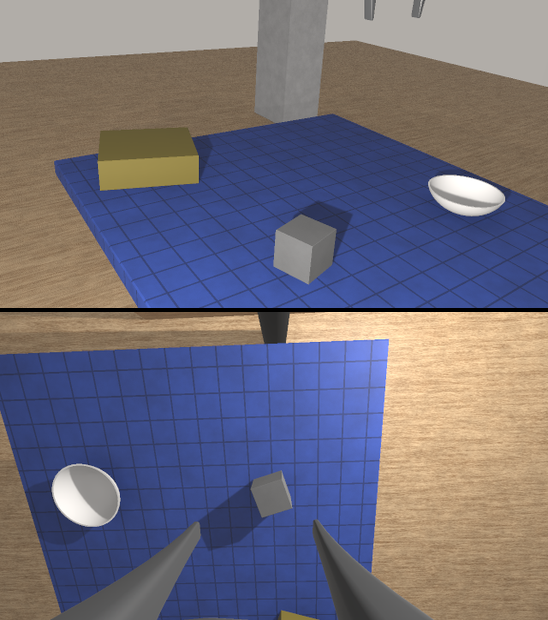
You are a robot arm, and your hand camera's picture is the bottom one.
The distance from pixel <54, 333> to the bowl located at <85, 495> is 96.0 cm.
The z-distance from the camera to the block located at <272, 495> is 42.4 cm.
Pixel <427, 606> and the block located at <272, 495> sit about 140.9 cm from each other.
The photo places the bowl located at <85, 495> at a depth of 48.7 cm.
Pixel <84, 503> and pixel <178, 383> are 31.0 cm apart.
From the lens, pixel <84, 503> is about 48.9 cm away.
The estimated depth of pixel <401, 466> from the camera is 112.7 cm.
